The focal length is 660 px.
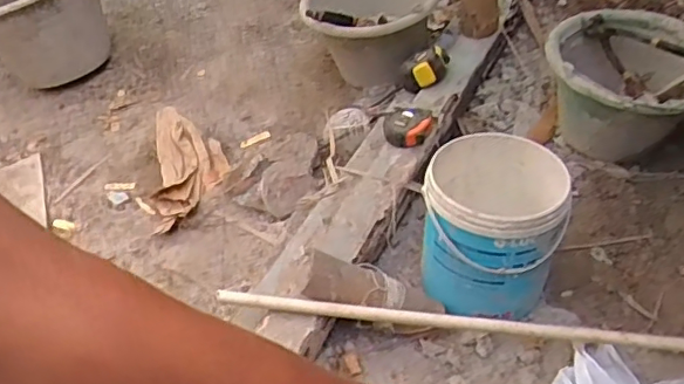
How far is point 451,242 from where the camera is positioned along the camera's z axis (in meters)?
0.787

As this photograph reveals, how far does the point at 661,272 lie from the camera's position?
878 mm

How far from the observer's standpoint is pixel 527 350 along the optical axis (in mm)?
821

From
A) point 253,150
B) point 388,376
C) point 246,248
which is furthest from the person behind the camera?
point 253,150

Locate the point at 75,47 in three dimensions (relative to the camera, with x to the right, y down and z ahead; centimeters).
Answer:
(-55.4, -30.1, 137.3)

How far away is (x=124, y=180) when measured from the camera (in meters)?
1.141

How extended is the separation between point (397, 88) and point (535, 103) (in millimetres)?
261

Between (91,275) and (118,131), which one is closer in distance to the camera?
(91,275)

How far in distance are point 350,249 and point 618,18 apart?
665mm

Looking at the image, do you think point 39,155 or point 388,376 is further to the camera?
point 39,155

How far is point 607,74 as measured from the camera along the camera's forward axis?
1.088 meters

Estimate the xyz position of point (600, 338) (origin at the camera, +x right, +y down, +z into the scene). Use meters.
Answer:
(0.297, 0.169, 0.760)

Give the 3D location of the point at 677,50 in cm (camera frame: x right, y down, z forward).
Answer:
(53.0, -22.3, 104.3)

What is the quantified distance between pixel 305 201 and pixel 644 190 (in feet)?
1.707

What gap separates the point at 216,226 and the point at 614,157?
63.6 cm

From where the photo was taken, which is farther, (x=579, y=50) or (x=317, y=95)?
(x=317, y=95)

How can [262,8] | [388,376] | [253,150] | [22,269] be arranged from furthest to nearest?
[262,8]
[253,150]
[388,376]
[22,269]

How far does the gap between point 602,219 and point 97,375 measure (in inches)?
36.55

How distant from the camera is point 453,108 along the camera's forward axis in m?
1.101

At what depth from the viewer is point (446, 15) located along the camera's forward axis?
1.440 metres

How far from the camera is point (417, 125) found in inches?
39.80

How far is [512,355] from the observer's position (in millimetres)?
813

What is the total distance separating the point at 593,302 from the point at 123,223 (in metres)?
0.720
